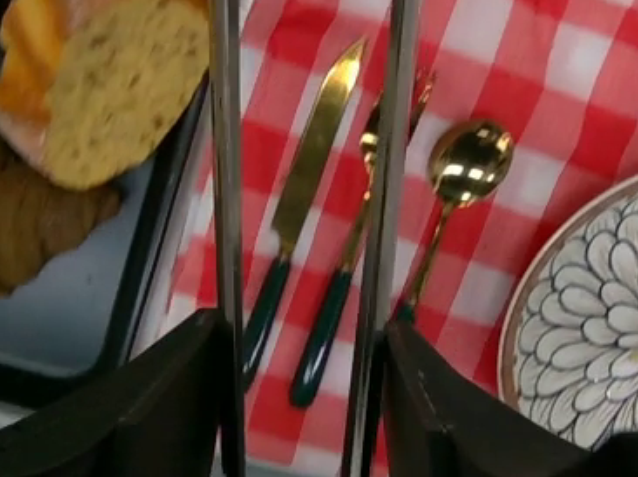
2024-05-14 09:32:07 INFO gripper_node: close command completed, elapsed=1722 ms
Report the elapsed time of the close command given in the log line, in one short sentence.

The close command took 1722 ms.

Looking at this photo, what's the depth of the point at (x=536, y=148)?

That's 34.1 centimetres.

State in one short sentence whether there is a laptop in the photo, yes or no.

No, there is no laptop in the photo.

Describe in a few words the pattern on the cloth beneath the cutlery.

Red and white checks

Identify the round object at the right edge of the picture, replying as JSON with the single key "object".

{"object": "plate"}

